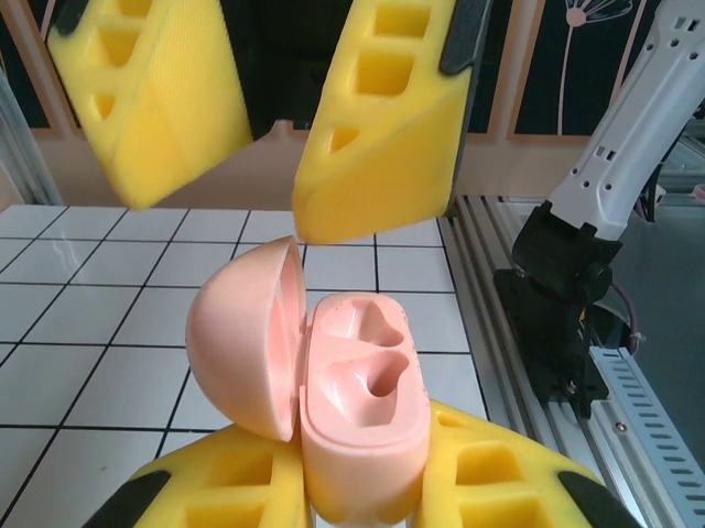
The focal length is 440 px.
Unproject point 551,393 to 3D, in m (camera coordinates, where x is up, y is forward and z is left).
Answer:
(-0.126, 0.428, -0.199)

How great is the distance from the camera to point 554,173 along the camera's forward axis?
2.385 ft

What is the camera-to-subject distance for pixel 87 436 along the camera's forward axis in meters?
0.392

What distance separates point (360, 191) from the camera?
0.080 meters

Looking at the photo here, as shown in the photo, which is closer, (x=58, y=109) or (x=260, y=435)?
(x=260, y=435)

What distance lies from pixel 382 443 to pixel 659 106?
398 mm

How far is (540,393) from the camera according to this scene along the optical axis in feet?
1.408

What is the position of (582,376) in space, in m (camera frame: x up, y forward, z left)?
(-0.110, 0.431, -0.231)

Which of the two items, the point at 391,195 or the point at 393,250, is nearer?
the point at 391,195

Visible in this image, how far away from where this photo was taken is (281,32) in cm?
13.4

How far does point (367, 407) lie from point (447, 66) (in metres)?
0.061

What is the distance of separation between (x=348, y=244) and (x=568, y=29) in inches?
16.78

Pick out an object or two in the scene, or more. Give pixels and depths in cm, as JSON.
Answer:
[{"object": "pale pink charging case", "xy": [358, 385], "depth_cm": 7.6}]

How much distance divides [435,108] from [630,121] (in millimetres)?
364

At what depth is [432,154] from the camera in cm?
8.4

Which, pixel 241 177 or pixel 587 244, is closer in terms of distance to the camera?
pixel 587 244

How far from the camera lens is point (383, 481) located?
2.43 inches

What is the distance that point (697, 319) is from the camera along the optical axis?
52.3cm
